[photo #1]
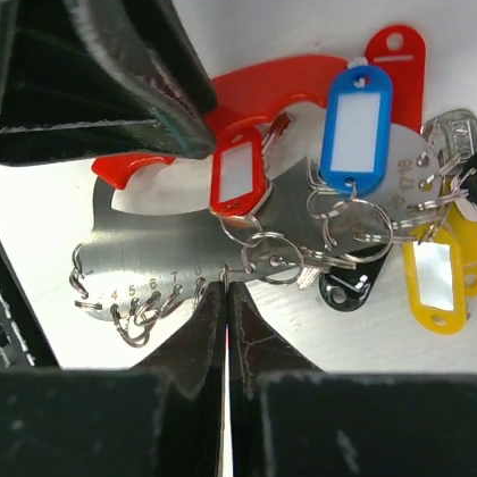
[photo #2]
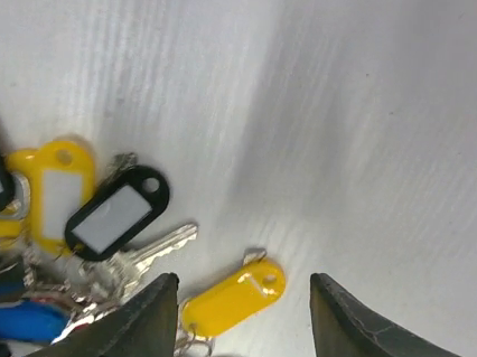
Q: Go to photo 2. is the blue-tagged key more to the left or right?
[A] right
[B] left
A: B
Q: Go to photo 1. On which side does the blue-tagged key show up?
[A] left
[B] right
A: B
